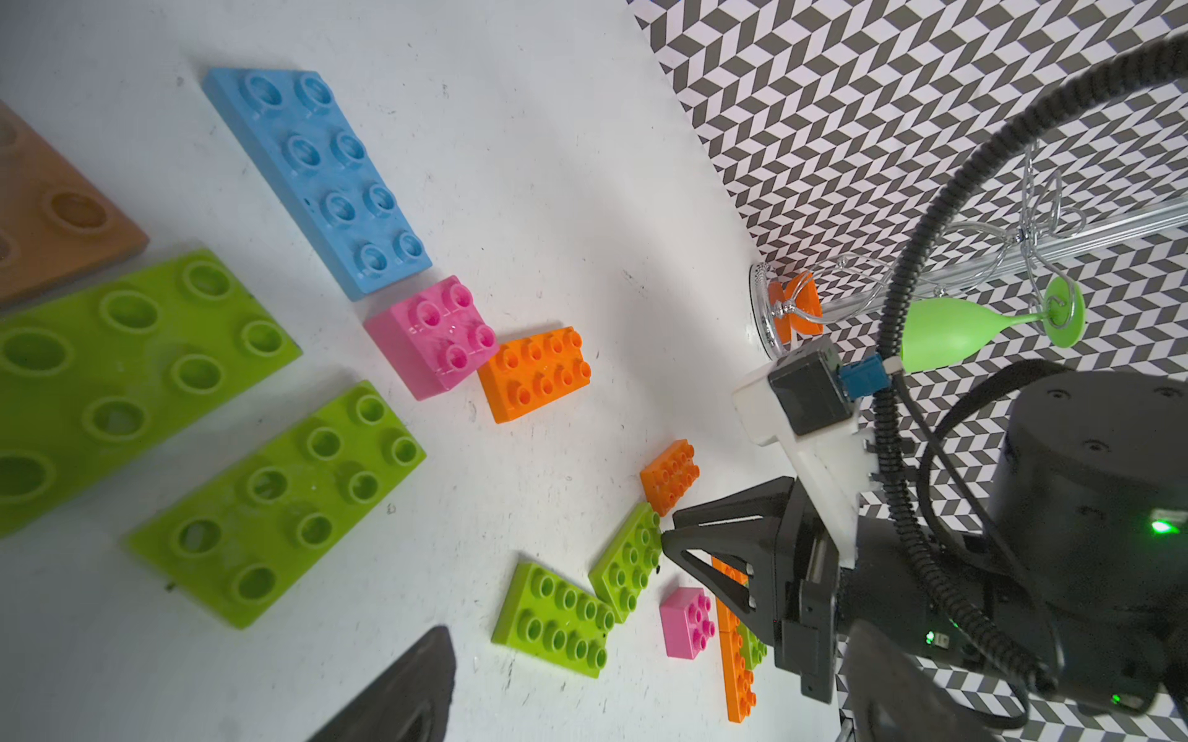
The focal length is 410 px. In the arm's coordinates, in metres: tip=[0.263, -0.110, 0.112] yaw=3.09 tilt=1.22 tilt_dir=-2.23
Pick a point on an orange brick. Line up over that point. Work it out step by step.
Orange brick: at (538, 366)
Going straight down, the gripper lands at: (394, 615)
Offset right in the picture ≈ 0.044 m
Offset up in the picture ≈ 0.103 m
Picture right, in the arm's axes = (cos(yaw), sin(yaw)) = (cos(3.09), sin(3.09)) = (-0.999, 0.052)
Picture up, in the arm's axes = (-sin(yaw), cos(yaw)) = (-0.052, -0.999)
Move = offset right × picture right + offset up × picture up = 0.044 × (-0.999, 0.052) + 0.103 × (-0.052, -0.999) = (-0.049, -0.101) m
Goal = tip + move = (0.263, -0.110) + (-0.049, -0.101) = (0.214, -0.211) m
Distance to move = √((-0.049)² + (-0.101)²) = 0.112 m
Already lined up (within 0.02 m)? 0.112 ≥ 0.02, so no
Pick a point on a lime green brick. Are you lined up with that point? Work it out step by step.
Lime green brick: at (237, 542)
Going straight down, the gripper lands at: (394, 615)
Offset right in the picture ≈ -0.050 m
Offset up in the picture ≈ 0.018 m
Picture right, in the arm's axes = (cos(yaw), sin(yaw)) = (cos(3.09), sin(3.09)) = (-0.999, 0.052)
Picture up, in the arm's axes = (-sin(yaw), cos(yaw)) = (-0.052, -0.999)
Move = offset right × picture right + offset up × picture up = -0.050 × (-0.999, 0.052) + 0.018 × (-0.052, -0.999) = (0.049, -0.021) m
Goal = tip + move = (0.263, -0.110) + (0.049, -0.021) = (0.312, -0.131) m
Distance to move = √(0.049² + (-0.021)²) = 0.053 m
Lined up (within 0.02 m)? 0.053 ≥ 0.02, so no
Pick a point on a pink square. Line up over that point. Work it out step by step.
Pink square: at (430, 333)
Going straight down, the gripper lands at: (394, 615)
Offset right in the picture ≈ -0.019 m (measured in the arm's xy plane; from this camera angle, the point appears right of the landing spot)
Offset up in the picture ≈ 0.088 m
Picture right, in the arm's axes = (cos(yaw), sin(yaw)) = (cos(3.09), sin(3.09)) = (-0.999, 0.052)
Picture up, in the arm's axes = (-sin(yaw), cos(yaw)) = (-0.052, -0.999)
Move = offset right × picture right + offset up × picture up = -0.019 × (-0.999, 0.052) + 0.088 × (-0.052, -0.999) = (0.014, -0.089) m
Goal = tip + move = (0.263, -0.110) + (0.014, -0.089) = (0.277, -0.199) m
Distance to move = √(0.014² + (-0.089)²) = 0.090 m
Already lined up (within 0.02 m)? 0.090 ≥ 0.02, so no
